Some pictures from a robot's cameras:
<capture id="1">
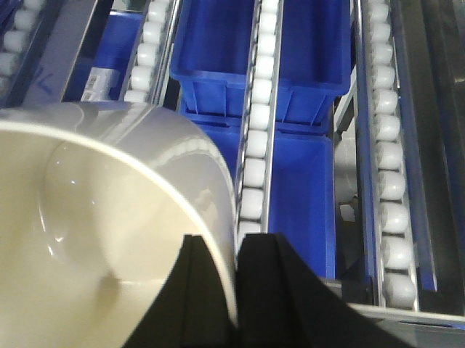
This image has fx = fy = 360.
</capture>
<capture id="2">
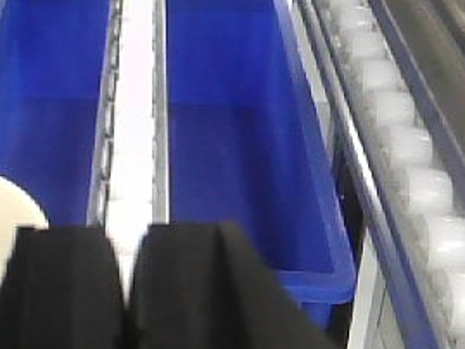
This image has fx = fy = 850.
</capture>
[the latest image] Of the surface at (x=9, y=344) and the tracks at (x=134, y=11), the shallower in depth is the surface at (x=9, y=344).
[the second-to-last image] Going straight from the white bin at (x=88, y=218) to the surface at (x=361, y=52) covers 0.42 metres.
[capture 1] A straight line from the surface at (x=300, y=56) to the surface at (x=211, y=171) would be 0.79 metres long.
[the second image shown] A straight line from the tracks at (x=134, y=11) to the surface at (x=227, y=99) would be 0.44 metres long.
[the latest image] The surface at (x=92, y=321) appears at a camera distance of 0.09 metres.
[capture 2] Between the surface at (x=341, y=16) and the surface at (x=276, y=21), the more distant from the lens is the surface at (x=276, y=21).
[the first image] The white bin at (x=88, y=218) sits 0.16 metres from the camera.
